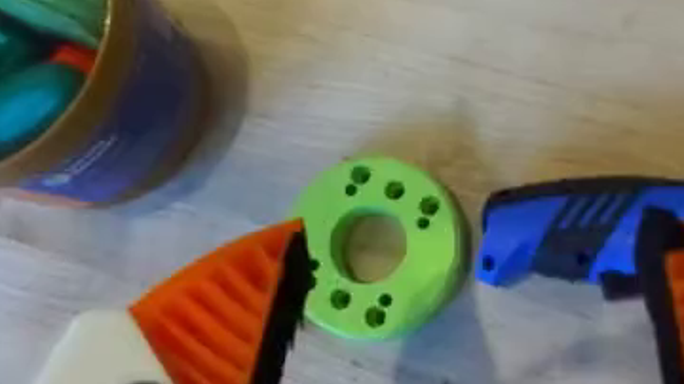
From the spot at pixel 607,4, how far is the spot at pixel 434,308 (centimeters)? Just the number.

19.5

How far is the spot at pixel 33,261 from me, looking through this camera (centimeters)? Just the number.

44.1

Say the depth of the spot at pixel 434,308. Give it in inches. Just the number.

13.1

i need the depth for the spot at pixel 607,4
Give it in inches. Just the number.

14.7

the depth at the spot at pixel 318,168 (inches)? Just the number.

15.7

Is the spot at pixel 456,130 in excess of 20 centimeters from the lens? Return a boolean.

True

